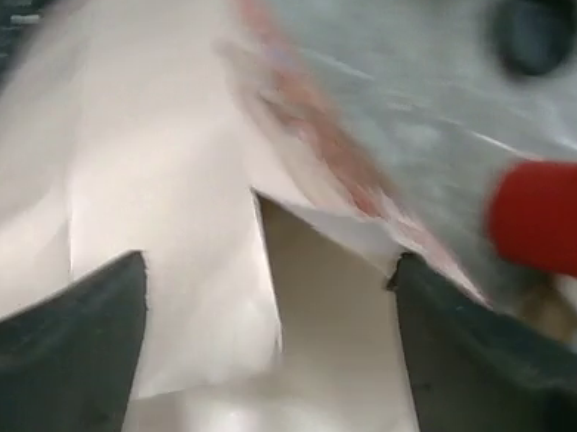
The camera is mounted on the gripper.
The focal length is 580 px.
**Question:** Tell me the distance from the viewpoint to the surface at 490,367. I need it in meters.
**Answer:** approximately 0.080 m

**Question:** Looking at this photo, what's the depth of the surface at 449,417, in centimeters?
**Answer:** approximately 10.0 cm

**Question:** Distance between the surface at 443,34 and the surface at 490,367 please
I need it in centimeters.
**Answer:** approximately 49.5 cm

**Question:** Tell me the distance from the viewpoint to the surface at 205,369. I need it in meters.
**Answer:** approximately 0.159 m

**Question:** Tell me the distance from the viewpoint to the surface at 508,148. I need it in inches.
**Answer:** approximately 22.4 in

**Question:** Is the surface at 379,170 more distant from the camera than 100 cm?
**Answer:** no

